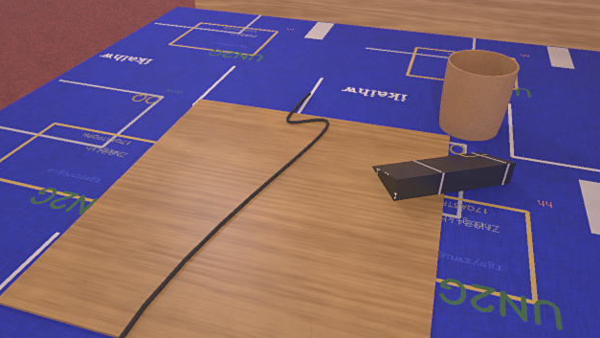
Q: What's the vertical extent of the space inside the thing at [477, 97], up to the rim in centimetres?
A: around 6 cm
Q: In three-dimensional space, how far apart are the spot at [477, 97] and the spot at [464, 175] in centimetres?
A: around 9 cm
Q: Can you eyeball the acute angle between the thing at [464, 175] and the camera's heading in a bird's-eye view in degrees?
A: around 76°
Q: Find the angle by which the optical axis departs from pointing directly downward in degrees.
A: around 55°
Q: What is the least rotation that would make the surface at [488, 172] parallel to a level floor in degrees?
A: around 90°
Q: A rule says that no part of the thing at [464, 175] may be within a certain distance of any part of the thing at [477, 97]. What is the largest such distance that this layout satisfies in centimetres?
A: around 2 cm
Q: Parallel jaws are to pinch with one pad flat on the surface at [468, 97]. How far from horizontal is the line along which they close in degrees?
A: around 1°
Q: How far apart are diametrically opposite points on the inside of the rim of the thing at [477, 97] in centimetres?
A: around 6 cm
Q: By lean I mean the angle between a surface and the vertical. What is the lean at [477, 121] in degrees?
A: around 4°
